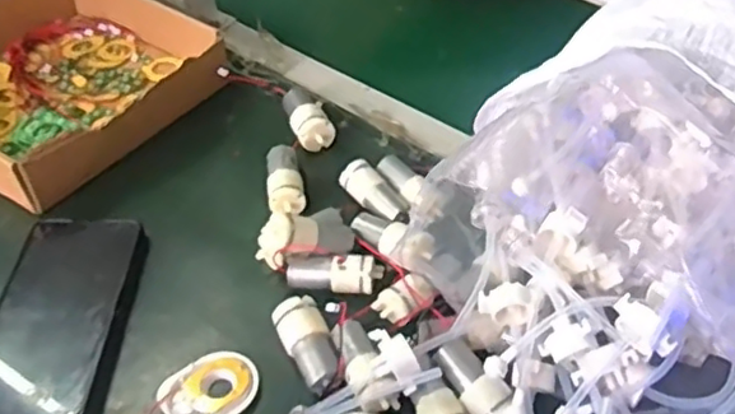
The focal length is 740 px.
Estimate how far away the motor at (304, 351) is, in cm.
48.2
